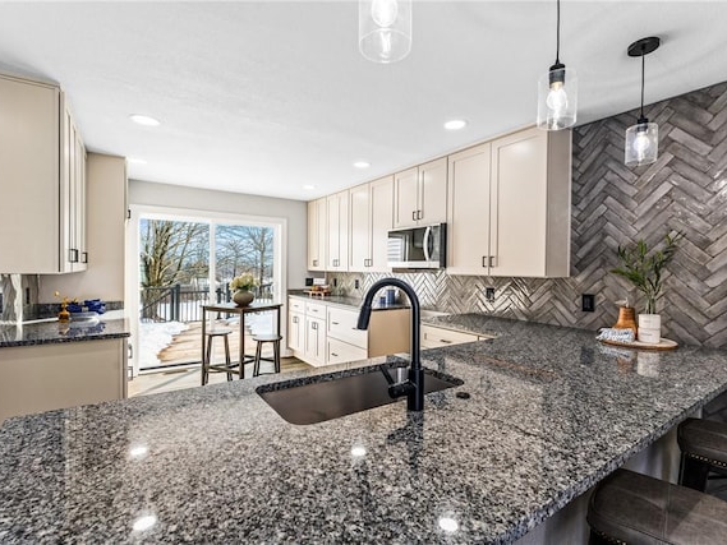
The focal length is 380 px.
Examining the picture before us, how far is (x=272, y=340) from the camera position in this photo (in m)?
3.74

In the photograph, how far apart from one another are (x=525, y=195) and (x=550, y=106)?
1366 millimetres

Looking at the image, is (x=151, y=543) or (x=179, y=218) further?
(x=179, y=218)

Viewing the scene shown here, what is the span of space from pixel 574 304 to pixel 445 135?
5.06 ft

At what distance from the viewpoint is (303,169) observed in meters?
3.78

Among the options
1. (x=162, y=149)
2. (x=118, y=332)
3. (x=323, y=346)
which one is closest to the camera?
(x=118, y=332)

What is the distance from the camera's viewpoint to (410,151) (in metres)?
3.19

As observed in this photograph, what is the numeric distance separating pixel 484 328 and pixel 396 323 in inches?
48.6

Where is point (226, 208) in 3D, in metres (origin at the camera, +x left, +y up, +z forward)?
(1.76, 0.82, 4.92)

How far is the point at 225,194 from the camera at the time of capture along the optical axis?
491 centimetres

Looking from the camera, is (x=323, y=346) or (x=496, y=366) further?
(x=323, y=346)

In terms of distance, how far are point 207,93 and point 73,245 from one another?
138 centimetres

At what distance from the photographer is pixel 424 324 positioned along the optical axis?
3.08 m

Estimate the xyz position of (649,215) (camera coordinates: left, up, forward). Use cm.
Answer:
(-175, 35, 226)

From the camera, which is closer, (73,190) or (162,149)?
(73,190)

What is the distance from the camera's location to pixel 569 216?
265 cm

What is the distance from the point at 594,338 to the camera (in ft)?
7.31

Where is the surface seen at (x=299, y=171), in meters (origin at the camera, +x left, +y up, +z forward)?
(0.65, 1.03, 3.87)

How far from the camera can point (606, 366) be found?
5.21 ft

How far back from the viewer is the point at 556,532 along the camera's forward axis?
1151 mm

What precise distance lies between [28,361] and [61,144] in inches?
47.9

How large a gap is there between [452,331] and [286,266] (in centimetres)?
316

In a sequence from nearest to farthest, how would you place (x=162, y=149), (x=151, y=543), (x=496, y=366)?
(x=151, y=543) → (x=496, y=366) → (x=162, y=149)
